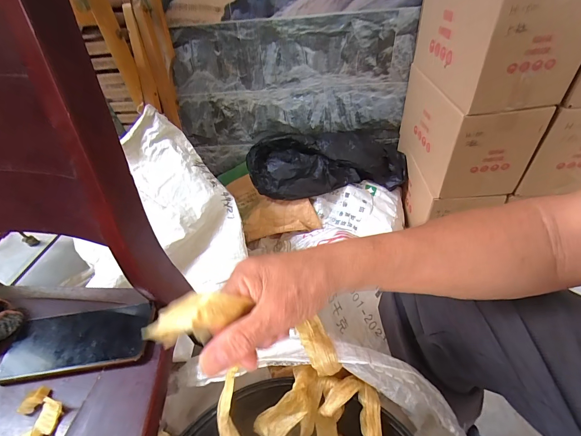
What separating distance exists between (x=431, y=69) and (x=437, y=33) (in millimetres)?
93

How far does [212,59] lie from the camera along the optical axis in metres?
0.877

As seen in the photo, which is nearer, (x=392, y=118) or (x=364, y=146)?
(x=364, y=146)

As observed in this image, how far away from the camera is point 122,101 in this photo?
812 mm

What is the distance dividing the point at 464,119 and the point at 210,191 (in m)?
0.611

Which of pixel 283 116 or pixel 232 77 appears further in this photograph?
pixel 283 116

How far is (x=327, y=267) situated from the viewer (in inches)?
9.21

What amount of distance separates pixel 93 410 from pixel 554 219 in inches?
19.31

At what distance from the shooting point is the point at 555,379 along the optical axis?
28.6cm

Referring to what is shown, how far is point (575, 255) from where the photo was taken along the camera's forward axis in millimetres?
264

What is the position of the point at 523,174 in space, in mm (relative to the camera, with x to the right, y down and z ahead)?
(591, -110, 751)

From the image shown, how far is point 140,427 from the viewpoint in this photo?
29.5cm

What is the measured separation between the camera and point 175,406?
0.398m

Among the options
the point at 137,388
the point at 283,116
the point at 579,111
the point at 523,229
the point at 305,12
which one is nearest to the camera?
the point at 523,229

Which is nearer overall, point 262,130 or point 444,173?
point 444,173

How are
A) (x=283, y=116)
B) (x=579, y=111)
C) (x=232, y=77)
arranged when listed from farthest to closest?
(x=283, y=116) → (x=232, y=77) → (x=579, y=111)

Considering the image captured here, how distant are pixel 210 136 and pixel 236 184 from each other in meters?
0.193

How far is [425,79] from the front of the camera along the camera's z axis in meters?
0.790

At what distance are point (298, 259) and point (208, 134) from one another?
95.1 centimetres

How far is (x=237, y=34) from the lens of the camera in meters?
0.812

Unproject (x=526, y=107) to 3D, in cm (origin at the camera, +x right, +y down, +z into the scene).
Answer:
(51.0, -23.9, 64.0)

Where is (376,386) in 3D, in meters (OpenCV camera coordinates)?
(0.097, 0.190, 0.335)

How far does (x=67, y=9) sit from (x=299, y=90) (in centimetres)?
83.1
